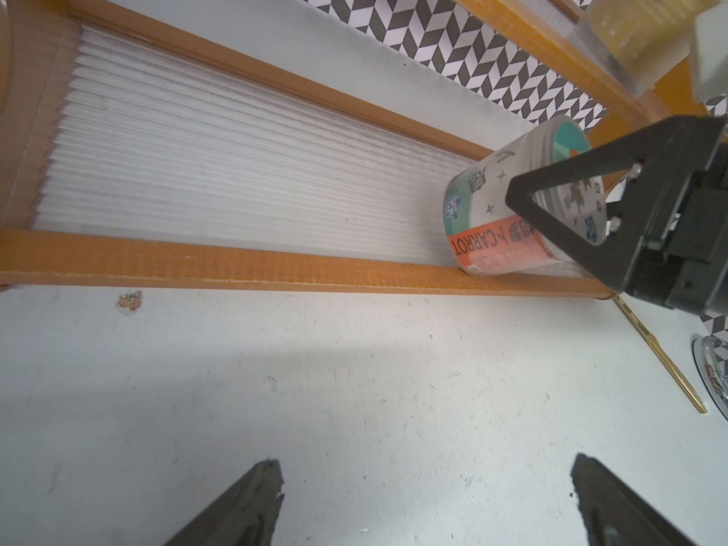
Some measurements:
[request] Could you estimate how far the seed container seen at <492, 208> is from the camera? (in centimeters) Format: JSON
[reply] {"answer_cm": 19.4}
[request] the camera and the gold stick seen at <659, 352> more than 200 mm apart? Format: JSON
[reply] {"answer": true}
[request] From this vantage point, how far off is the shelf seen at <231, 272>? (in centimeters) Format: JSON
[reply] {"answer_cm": 18.2}
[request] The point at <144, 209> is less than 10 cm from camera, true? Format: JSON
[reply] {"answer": false}
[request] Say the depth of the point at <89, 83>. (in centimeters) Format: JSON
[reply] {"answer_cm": 21.7}
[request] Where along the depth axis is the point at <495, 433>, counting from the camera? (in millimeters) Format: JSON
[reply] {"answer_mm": 209}
